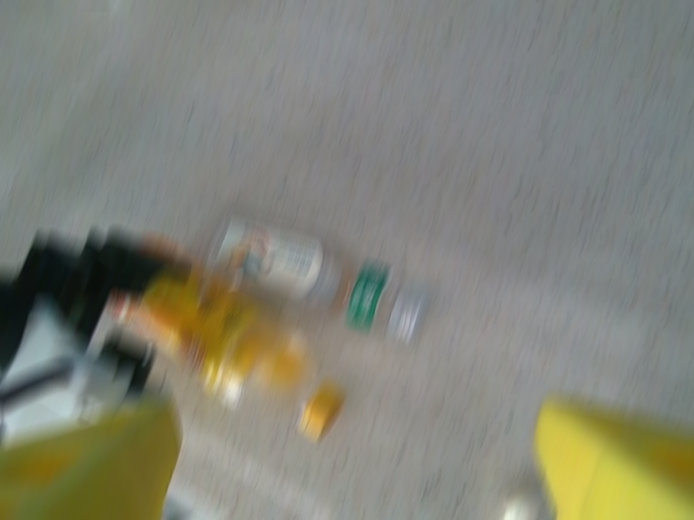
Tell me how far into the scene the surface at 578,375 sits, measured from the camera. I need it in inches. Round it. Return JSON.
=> {"answer_in": 11}
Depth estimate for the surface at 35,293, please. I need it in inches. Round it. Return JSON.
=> {"answer_in": 8}
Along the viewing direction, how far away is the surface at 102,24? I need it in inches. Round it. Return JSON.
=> {"answer_in": 19}
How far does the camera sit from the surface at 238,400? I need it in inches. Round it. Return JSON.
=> {"answer_in": 12}
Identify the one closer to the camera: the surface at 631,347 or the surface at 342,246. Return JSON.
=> {"answer": "surface at 631,347"}
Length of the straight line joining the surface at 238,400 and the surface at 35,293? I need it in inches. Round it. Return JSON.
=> {"answer_in": 6}
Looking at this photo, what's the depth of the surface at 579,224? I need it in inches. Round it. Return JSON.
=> {"answer_in": 12}
